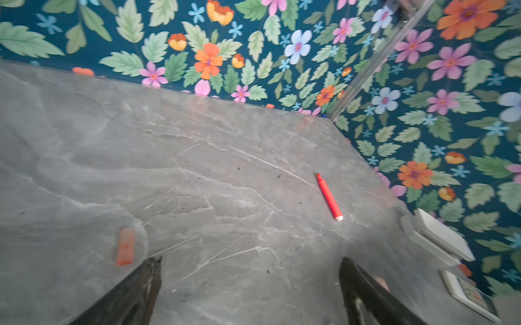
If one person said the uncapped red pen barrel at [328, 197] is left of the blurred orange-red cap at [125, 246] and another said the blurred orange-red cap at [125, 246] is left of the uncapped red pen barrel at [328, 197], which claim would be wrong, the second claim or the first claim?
the first claim
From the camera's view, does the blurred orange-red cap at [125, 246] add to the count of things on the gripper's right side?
no
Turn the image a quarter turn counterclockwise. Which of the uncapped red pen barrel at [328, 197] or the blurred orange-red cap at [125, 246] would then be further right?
the blurred orange-red cap
